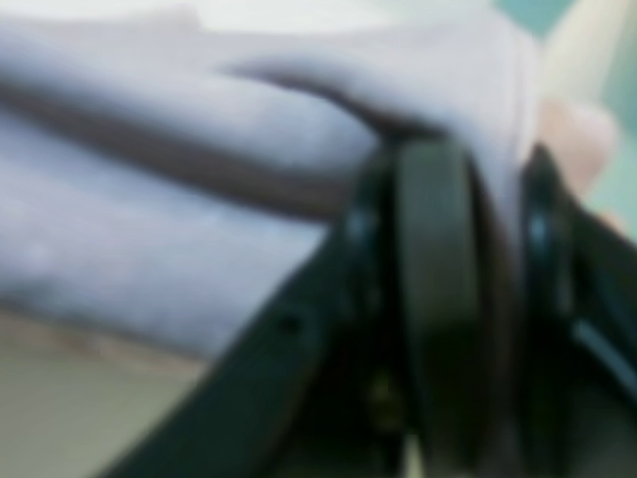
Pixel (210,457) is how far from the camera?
About 69 mm

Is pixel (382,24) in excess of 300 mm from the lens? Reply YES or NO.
YES

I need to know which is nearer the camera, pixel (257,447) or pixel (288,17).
Pixel (257,447)

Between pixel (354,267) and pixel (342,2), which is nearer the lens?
Pixel (354,267)

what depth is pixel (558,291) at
About 92 mm

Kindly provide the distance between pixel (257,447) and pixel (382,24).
About 421 mm

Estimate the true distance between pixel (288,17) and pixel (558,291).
About 384 mm

